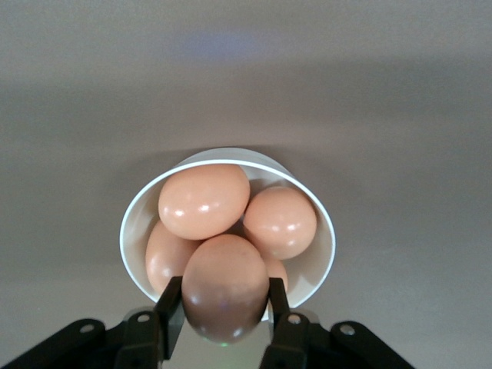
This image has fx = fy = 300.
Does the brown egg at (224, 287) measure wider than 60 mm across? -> no
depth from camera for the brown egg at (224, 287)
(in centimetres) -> roughly 13.3 cm
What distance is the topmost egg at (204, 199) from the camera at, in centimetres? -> roughly 14.8 cm
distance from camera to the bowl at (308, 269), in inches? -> roughly 7.2 in
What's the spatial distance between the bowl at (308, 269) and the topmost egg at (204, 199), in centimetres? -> roughly 8.3 cm
